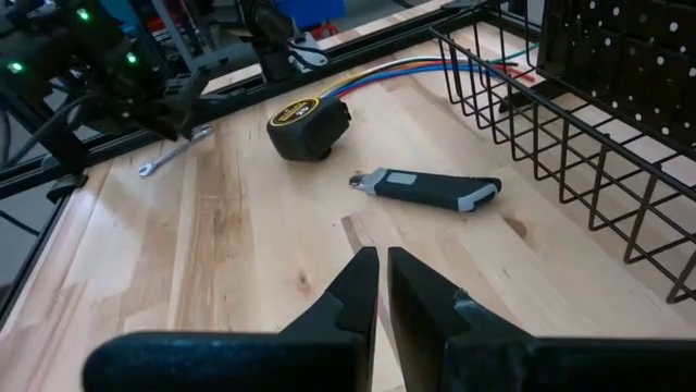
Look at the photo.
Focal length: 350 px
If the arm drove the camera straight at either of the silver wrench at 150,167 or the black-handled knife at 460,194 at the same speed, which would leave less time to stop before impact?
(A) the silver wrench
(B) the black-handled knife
B
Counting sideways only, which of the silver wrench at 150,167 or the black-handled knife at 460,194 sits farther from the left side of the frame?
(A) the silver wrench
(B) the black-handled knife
B
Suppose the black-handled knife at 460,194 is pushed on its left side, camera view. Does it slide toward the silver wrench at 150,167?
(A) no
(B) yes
A
